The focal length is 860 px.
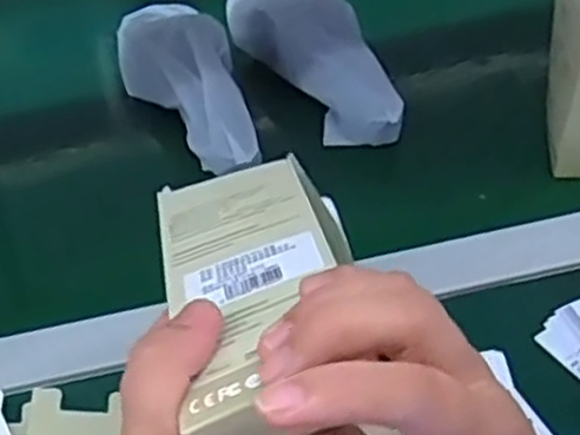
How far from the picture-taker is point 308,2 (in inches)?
26.07

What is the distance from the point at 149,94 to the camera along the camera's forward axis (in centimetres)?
65.5

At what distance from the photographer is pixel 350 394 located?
21.5cm

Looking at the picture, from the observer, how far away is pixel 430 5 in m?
0.88

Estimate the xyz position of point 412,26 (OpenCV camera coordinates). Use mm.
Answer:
(122, -190, 903)

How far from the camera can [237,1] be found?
685mm

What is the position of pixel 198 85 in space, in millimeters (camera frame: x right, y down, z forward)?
(-63, -89, 604)

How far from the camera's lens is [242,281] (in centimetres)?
30.2

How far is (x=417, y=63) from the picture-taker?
3.008 feet

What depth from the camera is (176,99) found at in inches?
24.41

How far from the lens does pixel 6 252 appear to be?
662 mm

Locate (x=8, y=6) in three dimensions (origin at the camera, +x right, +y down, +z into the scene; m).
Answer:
(-0.267, -0.198, 0.838)
